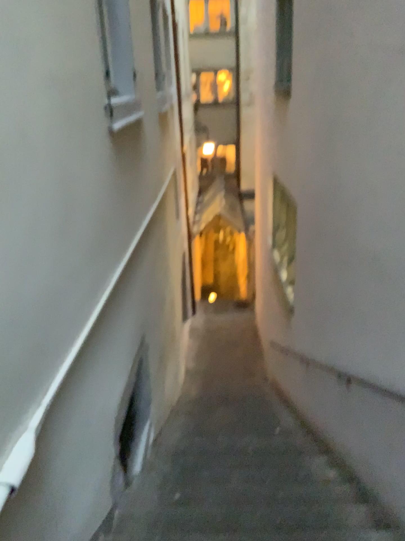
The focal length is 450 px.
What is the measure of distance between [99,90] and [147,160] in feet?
5.21

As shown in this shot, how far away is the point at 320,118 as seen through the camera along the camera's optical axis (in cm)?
376

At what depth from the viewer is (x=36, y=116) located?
176cm

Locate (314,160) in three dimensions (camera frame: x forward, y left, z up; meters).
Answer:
(4.05, -1.02, 0.94)

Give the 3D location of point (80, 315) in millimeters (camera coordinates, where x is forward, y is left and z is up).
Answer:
(2314, 628, -260)

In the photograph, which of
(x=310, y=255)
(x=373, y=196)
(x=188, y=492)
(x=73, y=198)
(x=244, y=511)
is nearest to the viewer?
(x=73, y=198)

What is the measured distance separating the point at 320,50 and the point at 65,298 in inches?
118

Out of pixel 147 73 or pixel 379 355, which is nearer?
pixel 379 355

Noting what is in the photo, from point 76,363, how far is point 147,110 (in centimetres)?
328

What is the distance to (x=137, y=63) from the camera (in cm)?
443

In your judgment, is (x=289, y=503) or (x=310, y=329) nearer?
(x=289, y=503)

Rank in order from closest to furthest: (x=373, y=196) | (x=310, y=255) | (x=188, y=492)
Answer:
(x=373, y=196), (x=188, y=492), (x=310, y=255)

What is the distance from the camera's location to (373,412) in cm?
270

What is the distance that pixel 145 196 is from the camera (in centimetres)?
426

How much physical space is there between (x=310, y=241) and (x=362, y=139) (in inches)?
67.8

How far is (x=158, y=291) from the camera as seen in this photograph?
4766 millimetres

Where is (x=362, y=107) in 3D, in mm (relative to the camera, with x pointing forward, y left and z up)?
(2705, -975, 946)

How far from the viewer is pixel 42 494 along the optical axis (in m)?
1.77

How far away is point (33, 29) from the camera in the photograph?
177 cm

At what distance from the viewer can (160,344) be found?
4.82 meters

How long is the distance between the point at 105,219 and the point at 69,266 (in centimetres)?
80

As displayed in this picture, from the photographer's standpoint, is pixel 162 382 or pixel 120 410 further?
pixel 162 382

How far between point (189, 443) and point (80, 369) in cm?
247
